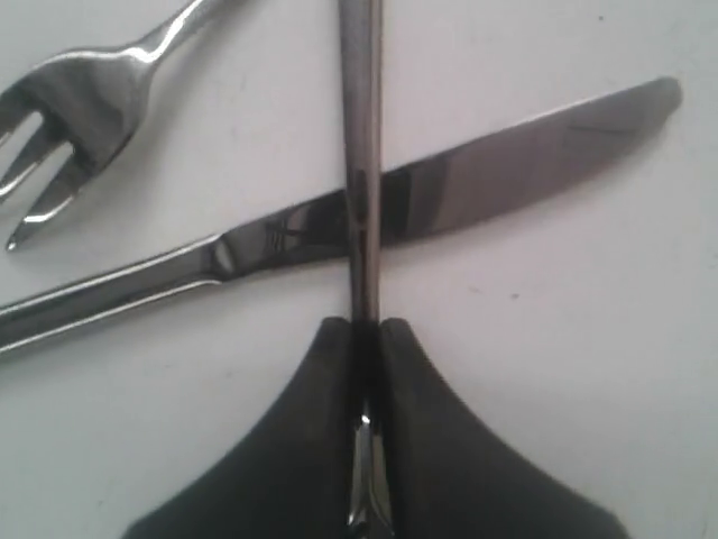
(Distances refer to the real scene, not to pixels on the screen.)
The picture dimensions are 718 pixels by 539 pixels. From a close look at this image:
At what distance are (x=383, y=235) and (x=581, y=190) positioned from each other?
0.148ft

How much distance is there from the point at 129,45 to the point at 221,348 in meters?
0.068

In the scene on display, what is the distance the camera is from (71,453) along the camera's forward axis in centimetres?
13.0

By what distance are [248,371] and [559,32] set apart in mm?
101

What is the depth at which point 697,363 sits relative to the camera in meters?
0.129

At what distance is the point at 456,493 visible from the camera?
0.068 meters

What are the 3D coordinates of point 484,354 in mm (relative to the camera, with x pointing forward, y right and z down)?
(128, 29, 25)

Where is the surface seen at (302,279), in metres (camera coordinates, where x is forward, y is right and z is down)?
(0.125, -0.012, 0.007)

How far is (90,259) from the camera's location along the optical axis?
0.123 meters

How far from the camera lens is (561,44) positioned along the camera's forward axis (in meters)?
0.119

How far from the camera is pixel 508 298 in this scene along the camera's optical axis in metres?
0.126

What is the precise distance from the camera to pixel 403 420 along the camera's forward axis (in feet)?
0.278

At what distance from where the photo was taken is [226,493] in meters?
0.066

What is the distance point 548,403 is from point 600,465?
0.020 m

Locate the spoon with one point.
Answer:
(361, 135)
